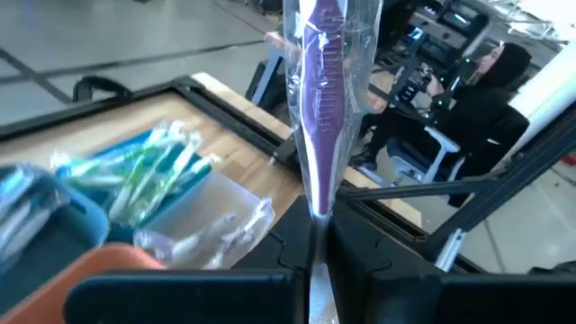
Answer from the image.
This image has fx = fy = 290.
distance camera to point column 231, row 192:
0.483 m.
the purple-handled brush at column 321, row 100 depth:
0.082 m.
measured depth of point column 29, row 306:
0.242 m.
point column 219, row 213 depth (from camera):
0.485 m.
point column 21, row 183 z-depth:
0.314 m.
